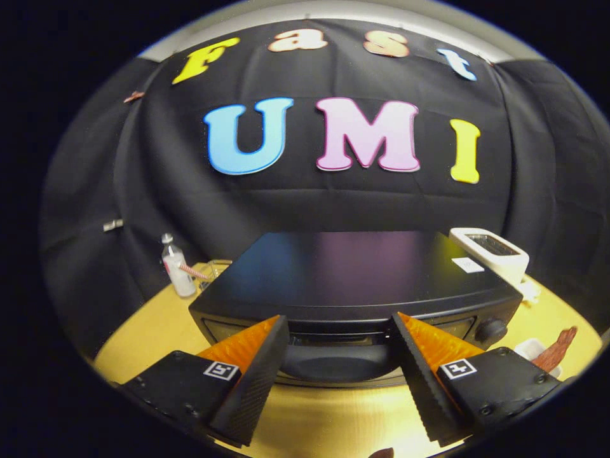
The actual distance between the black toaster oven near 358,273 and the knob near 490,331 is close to 161 mm.
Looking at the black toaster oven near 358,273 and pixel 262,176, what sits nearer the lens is the black toaster oven near 358,273.
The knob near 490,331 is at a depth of 114 mm.
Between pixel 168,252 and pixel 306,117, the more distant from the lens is pixel 306,117.
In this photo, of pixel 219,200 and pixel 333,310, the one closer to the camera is pixel 333,310.
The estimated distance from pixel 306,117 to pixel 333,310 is 710 mm.
